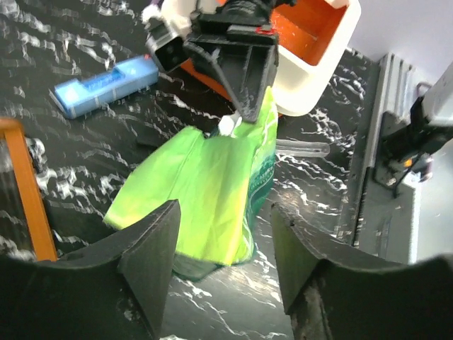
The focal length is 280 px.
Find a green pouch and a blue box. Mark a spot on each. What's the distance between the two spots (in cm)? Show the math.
Green pouch: at (219, 176), depth ≈ 24.9 cm
Blue box: at (78, 97), depth ≈ 41.3 cm
Gap in the image plane ≈ 24.8 cm
Depth gap = 41.3 - 24.9 = 16.4 cm
Total distance = √(gap in the image plane² + depth gap²) = √(24.8² + 16.4²) = 29.7 cm
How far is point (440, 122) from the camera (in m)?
0.460
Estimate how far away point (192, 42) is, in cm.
29.7
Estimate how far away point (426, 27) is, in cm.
66.9
